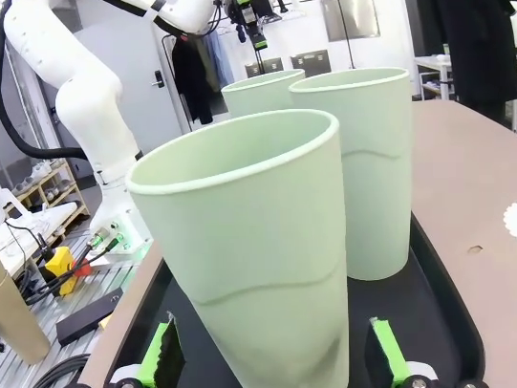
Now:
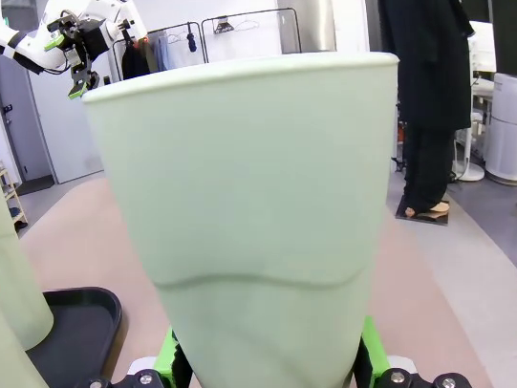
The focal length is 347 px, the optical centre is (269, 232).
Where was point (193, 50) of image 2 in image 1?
[243, 40]
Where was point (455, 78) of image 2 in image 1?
[502, 55]
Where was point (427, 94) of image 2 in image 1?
[481, 68]
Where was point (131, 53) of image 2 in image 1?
[181, 45]
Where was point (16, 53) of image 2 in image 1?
[157, 17]
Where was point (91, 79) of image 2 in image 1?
[257, 38]
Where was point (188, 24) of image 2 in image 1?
hidden
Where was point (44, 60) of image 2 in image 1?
[187, 24]
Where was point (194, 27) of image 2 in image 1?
hidden
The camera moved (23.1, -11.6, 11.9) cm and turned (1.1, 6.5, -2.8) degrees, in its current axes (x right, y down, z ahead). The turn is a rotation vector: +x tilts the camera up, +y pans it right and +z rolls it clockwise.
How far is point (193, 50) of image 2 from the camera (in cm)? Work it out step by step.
Match in image 1: (243, 40)
Lens distortion: too large to triangulate
Depth ≈ 316.8 cm
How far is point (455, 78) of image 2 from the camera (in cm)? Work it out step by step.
Match in image 1: (502, 55)
Lens distortion: too large to triangulate
Depth ≈ 144.2 cm
